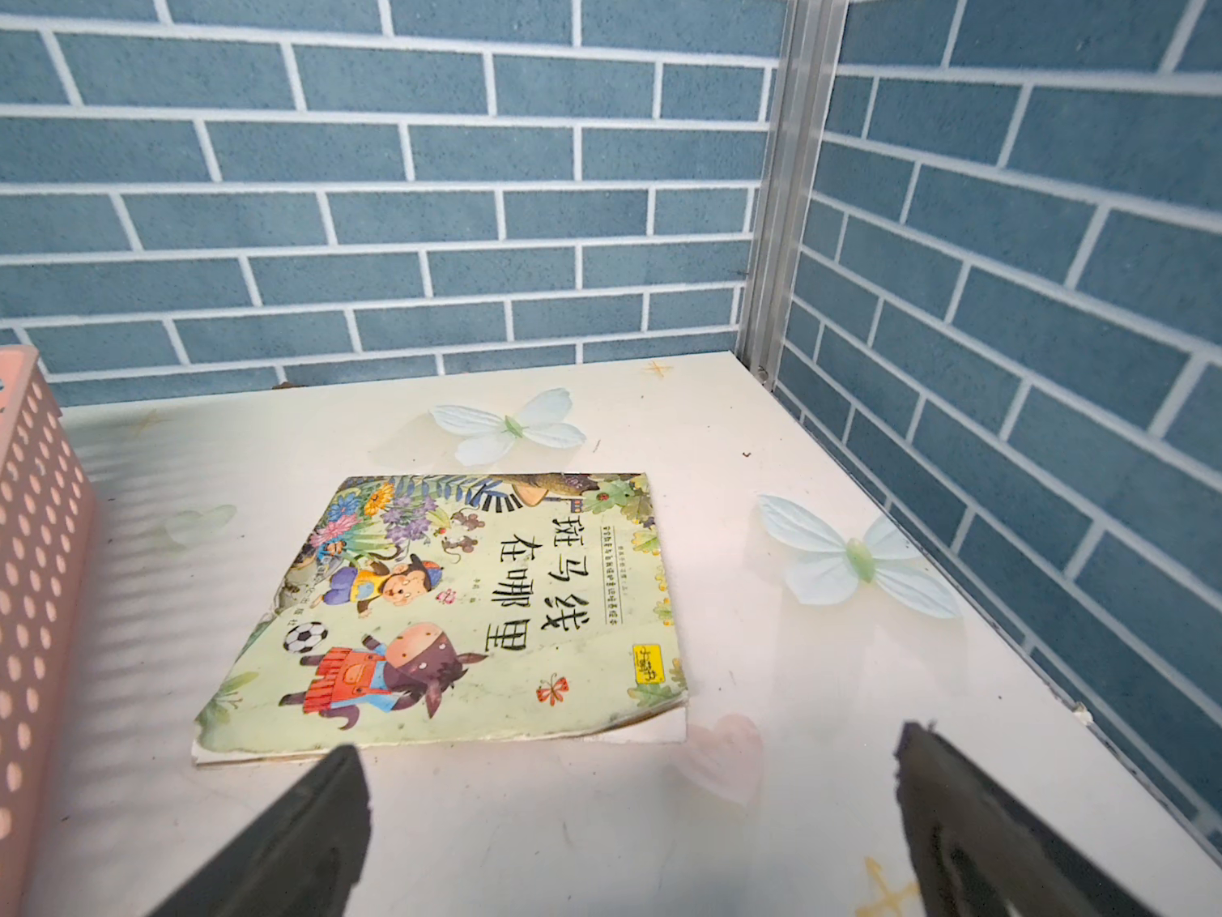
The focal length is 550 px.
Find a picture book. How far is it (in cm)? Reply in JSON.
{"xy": [470, 615], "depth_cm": 25.5}
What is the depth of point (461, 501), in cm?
32.2
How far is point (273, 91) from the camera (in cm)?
35.4
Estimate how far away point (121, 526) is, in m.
0.299
